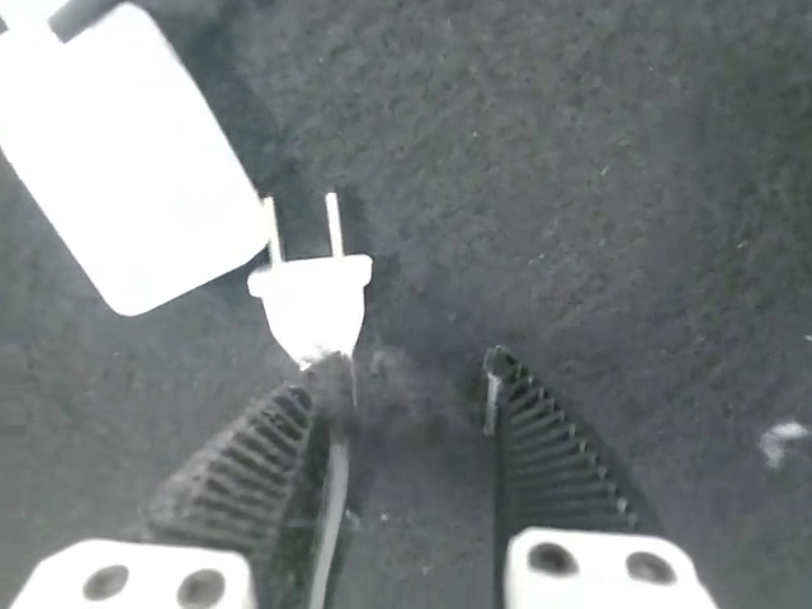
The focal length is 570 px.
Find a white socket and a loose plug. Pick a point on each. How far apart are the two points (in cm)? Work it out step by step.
White socket: at (128, 166), depth ≈ 10.5 cm
Loose plug: at (311, 306), depth ≈ 12.2 cm
Gap in the image plane ≈ 4.0 cm
Depth gap = 12.2 - 10.5 = 1.7 cm
Straight-line distance = sqrt(gap in the image plane^2 + depth gap^2) = sqrt(4.0^2 + 1.7^2) = 4.3 cm
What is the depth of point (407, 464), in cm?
14.5
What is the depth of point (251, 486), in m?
0.092
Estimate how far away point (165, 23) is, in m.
0.110
